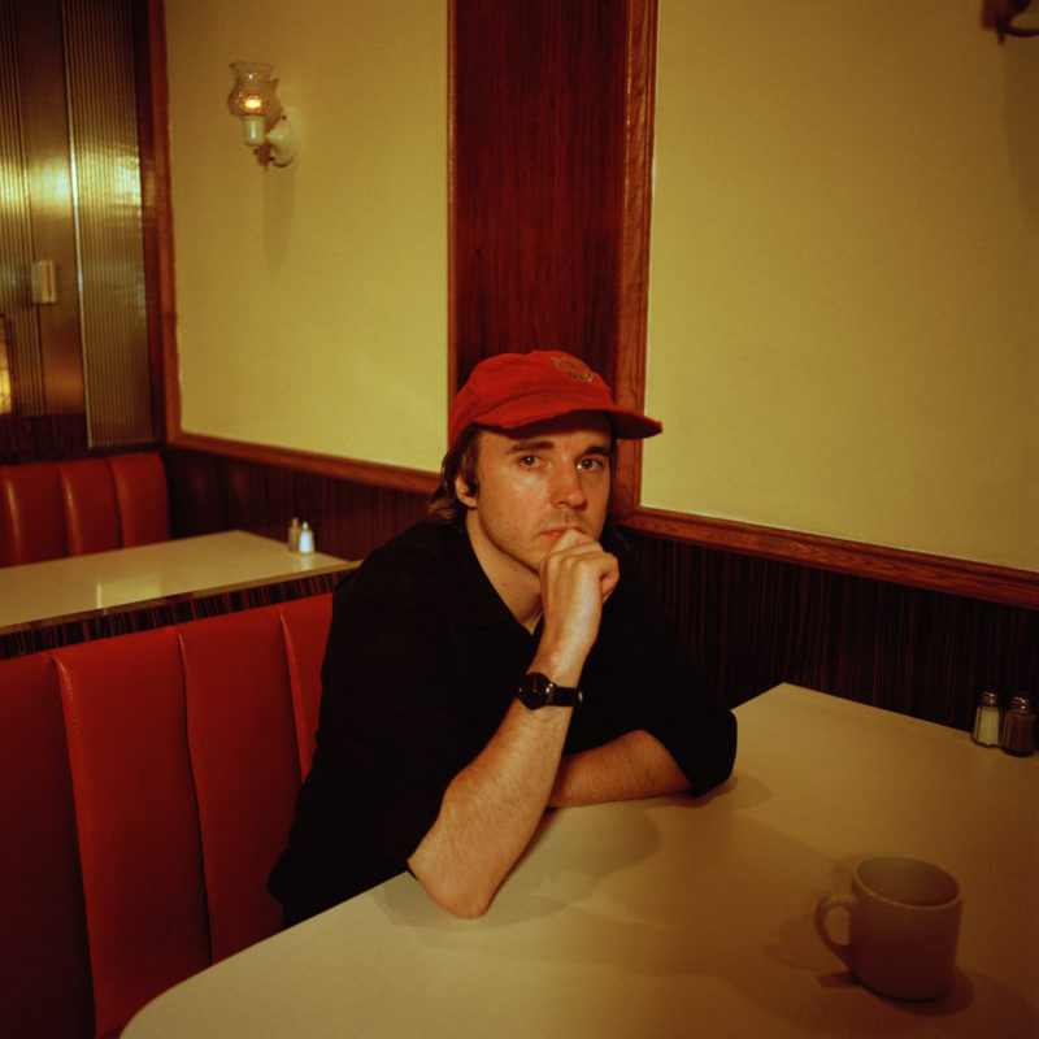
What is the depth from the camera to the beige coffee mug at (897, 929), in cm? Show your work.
Edge pixels: (814, 923), (961, 923)
Real span across the view: about 13.5 cm
Span in the image = 961 - 814 = 147 px
Focal length: about 920 px
Depth = focal length * real span / span in the image = 920 * 13.5 / 147 = 84.5 cm
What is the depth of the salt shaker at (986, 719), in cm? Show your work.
Edge pixels: (989, 691), (985, 747)
Real span across the view: about 9.0 cm
Span in the image = sqrt((989 - 985)^2 + (747 - 691)^2) = 56 px
Depth = focal length * real span / span in the image = 920 * 9.0 / 56 = 147.9 cm
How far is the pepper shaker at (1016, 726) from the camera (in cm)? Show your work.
Edge pixels: (1019, 695), (1017, 757)
Real span across the view: about 9.6 cm
Span in the image = sqrt((1019 - 1017)^2 + (757 - 695)^2) = 62 px
Depth = focal length * real span / span in the image = 920 * 9.6 / 62 = 142.5 cm
